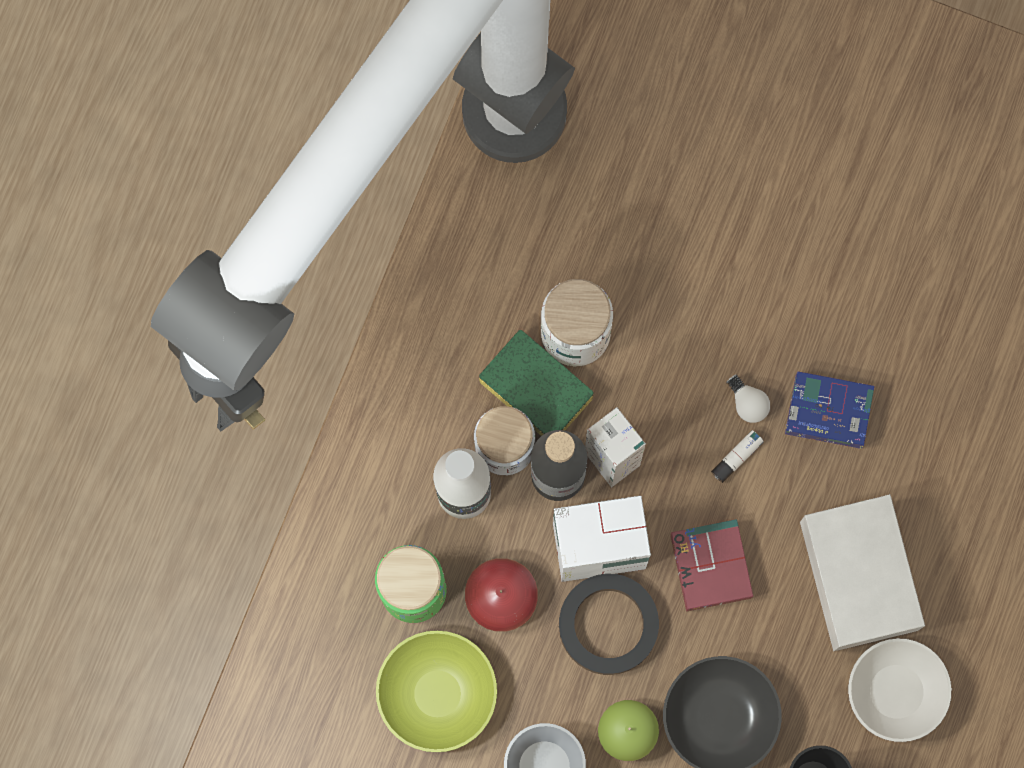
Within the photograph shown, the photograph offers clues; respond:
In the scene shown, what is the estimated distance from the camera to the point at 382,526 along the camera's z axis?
3585 millimetres

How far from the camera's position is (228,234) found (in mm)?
4364

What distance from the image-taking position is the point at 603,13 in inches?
144.66

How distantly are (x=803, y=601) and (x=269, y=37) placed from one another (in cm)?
127.6

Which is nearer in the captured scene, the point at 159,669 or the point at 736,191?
the point at 736,191

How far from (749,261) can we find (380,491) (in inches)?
19.15

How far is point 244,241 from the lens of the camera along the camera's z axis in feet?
9.681

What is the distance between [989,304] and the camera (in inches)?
142.52

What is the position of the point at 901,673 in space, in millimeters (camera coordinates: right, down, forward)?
(427, 317, 3553)

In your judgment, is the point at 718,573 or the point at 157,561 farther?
the point at 157,561

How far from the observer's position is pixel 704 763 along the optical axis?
3.519m

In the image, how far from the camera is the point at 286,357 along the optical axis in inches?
170.76

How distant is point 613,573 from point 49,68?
128.3 cm

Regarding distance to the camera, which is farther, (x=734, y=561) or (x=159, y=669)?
(x=159, y=669)

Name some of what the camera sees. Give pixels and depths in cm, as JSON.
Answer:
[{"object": "bowl", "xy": [722, 714], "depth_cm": 354.7}, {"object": "battery", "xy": [737, 456], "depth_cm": 357.7}]

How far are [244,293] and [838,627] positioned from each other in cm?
88.2

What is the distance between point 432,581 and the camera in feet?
11.238

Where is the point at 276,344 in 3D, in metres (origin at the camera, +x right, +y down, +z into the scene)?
(-0.218, -0.037, 3.006)
